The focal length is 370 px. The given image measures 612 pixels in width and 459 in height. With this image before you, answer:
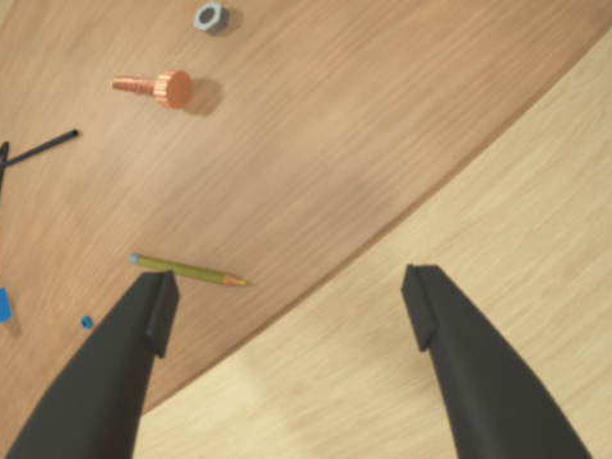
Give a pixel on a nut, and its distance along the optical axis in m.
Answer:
[208,14], 0.202 m

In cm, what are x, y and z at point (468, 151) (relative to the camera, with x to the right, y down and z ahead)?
(7.5, -3.6, 15.7)

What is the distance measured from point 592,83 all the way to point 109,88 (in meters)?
0.975

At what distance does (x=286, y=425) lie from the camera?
0.955m

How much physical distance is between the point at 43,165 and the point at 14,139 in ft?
0.282

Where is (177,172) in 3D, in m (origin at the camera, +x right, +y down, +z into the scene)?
(-0.078, -0.035, 0.215)

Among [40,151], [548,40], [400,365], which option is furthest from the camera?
[400,365]

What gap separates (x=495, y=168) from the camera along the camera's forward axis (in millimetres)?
763

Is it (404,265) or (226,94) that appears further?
(404,265)

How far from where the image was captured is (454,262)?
2.626ft

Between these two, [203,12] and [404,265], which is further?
[404,265]

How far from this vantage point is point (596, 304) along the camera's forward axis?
2.208 feet

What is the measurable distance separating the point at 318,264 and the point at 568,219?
78.9cm

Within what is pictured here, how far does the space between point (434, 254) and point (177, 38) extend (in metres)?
0.735

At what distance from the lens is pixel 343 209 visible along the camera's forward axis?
0.587 ft

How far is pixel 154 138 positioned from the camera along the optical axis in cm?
22.2

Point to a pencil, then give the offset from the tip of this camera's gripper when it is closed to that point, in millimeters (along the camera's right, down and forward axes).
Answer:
[185, 269], offset (-65, 9, 104)

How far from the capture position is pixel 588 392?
2.193 ft

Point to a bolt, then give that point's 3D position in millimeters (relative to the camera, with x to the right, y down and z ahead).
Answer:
(166,87), at (-79, -81, 190)

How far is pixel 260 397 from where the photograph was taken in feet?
3.220
